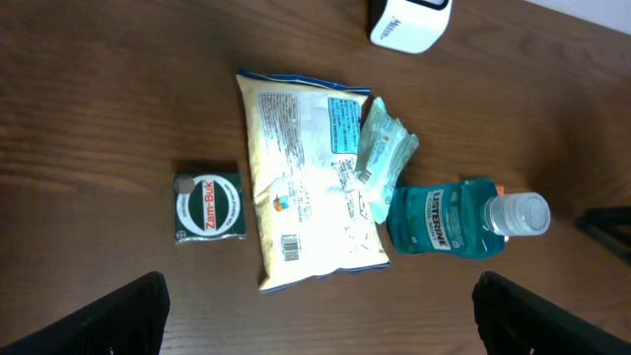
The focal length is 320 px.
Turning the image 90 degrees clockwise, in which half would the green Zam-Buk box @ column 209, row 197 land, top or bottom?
top

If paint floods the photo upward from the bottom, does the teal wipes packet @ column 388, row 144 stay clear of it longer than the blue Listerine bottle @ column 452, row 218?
yes

